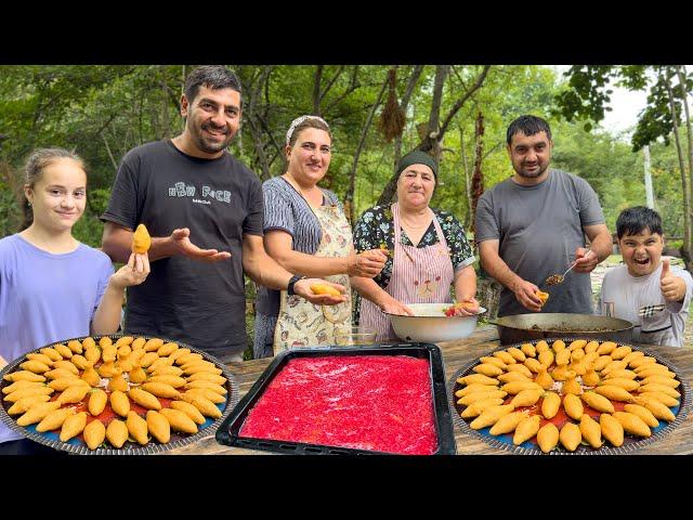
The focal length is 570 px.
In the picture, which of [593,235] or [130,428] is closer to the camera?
[130,428]

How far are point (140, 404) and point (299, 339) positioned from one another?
4.47 ft

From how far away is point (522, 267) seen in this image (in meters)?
3.61

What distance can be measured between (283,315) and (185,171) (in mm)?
932

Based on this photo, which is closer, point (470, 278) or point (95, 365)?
point (95, 365)

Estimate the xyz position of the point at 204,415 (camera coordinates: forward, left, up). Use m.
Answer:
(1.82, 0.45, -0.50)

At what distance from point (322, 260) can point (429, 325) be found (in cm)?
80

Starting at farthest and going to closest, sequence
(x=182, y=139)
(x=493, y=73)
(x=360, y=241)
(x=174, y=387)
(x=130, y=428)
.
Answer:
(x=493, y=73) > (x=360, y=241) > (x=182, y=139) > (x=174, y=387) > (x=130, y=428)

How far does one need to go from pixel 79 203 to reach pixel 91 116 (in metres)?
9.51

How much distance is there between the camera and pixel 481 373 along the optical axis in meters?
2.18

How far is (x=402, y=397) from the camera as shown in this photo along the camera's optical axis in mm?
2080

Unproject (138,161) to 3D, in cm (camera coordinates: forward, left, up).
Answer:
(274, 100, 47)

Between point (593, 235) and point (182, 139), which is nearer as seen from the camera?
point (182, 139)

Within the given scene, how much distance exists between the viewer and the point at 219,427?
1.72 meters

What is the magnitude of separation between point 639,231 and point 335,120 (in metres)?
7.90

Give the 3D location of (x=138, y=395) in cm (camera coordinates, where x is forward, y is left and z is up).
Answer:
(186, 68, -44)

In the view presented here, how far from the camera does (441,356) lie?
7.66 ft

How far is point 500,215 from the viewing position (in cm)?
367

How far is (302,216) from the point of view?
10.5ft

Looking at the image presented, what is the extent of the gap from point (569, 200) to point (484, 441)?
2.45m

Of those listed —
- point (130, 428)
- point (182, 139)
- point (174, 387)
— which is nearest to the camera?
point (130, 428)

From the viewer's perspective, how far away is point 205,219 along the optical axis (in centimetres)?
278

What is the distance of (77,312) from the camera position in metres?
2.36
